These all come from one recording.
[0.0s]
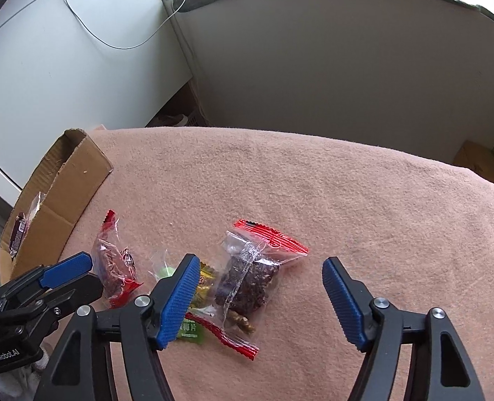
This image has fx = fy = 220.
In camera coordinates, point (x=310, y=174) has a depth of 172 millimeters.
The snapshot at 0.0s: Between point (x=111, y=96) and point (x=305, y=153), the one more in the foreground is point (x=305, y=153).
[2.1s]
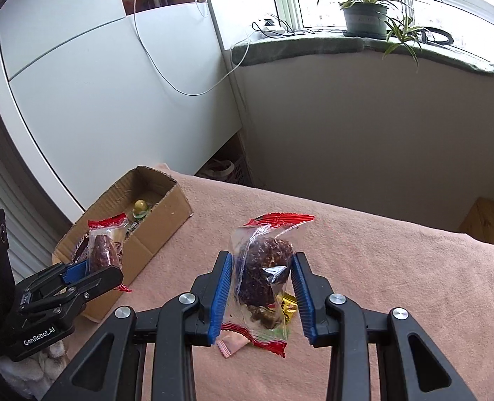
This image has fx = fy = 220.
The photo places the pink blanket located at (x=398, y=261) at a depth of 201 millimeters.
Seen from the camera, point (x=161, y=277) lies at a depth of 271 millimeters.
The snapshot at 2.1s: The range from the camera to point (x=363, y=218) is 256 millimeters.
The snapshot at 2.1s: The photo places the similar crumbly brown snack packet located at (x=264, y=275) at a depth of 103 millimeters.
